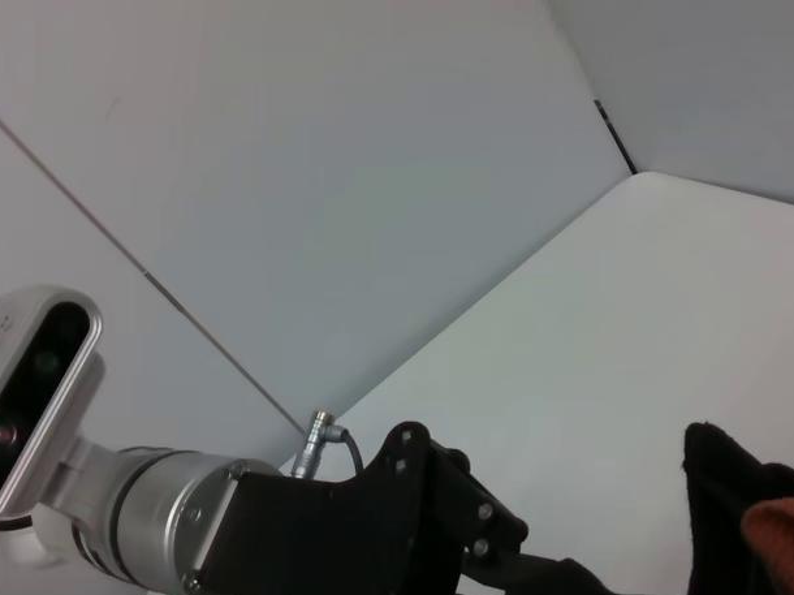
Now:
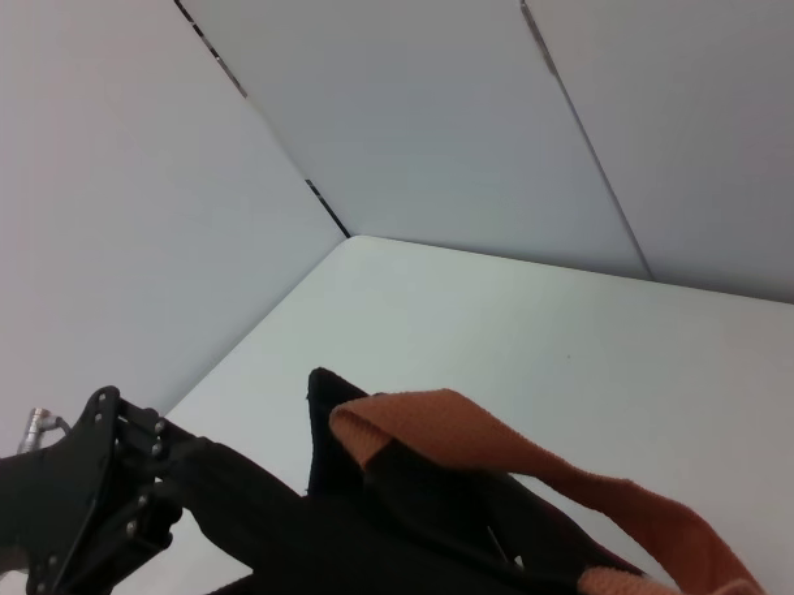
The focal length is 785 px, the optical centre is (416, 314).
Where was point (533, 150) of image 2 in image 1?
out of view
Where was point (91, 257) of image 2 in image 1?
[354, 184]
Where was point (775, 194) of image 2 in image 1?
out of view
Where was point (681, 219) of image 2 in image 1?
out of view
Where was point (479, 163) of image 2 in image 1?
out of view
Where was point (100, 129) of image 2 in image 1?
[375, 41]
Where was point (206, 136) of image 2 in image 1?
[485, 51]
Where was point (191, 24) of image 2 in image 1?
out of view
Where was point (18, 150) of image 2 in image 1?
[292, 63]
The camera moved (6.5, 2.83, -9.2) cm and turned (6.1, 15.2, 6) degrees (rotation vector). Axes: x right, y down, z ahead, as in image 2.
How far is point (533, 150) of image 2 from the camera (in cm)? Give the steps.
Same point in image 1: out of view, so can't triangulate
Depth by eye ≈ 57.3 cm
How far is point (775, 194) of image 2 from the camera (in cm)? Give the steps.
Same point in image 1: out of view, so can't triangulate
Depth by eye ≈ 45.7 cm
